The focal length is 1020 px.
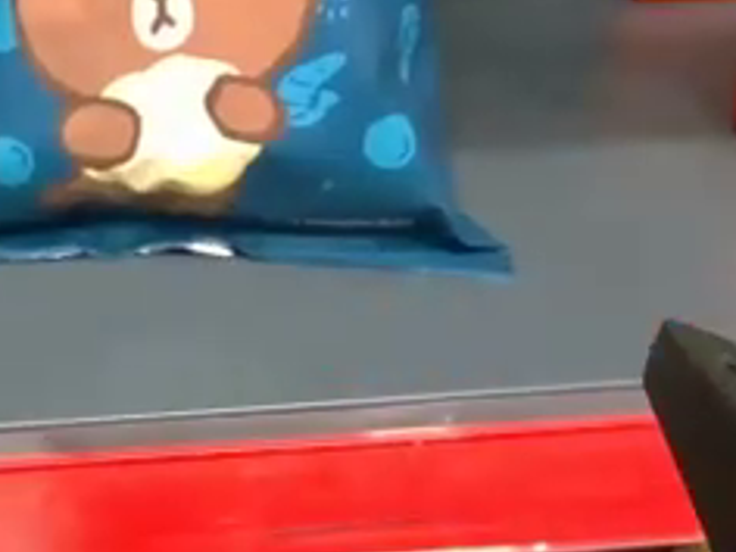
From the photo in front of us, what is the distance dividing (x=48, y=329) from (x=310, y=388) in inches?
3.25

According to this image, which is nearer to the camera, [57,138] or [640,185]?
[57,138]

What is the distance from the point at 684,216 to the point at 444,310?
11.5cm

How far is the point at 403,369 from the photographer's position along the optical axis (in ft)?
1.014

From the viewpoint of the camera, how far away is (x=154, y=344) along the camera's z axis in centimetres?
30.5

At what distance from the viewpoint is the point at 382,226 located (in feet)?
1.207

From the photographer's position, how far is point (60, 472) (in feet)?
0.894

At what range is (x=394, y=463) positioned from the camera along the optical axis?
296 millimetres

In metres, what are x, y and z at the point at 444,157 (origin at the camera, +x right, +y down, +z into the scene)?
(0.025, -0.042, 0.383)

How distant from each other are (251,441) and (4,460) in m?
0.069

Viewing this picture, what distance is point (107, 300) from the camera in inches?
12.54

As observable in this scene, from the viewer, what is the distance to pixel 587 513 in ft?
1.042

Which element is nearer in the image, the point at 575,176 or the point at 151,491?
the point at 151,491

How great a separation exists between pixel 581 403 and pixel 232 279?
0.114m

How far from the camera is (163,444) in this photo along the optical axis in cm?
27.9

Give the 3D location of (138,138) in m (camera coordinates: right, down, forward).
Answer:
(-0.073, -0.043, 0.322)

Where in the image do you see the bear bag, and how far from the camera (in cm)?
[173,35], 31.6 cm
